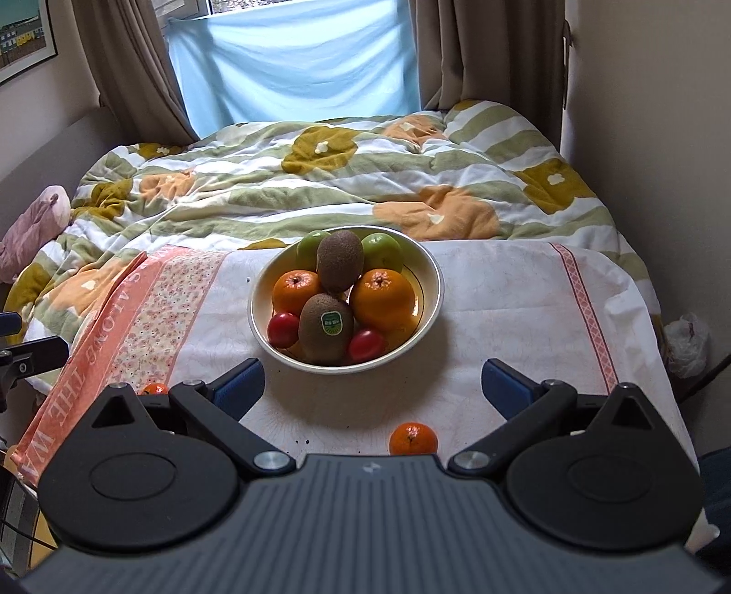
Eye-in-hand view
170 millimeters — is the point at 221,283 closer than that to the camera? Answer yes or no.
No.

200 millimeters — is the cream fruit bowl at pixel 432,293 closer than that to the camera? Answer yes or no.
No.

500 millimeters — is the point at 348,163 closer than that to the camera? Answer yes or no.
No.

610 millimeters — is the point at 91,395 closer than that to the camera? Answer yes or no.
Yes.

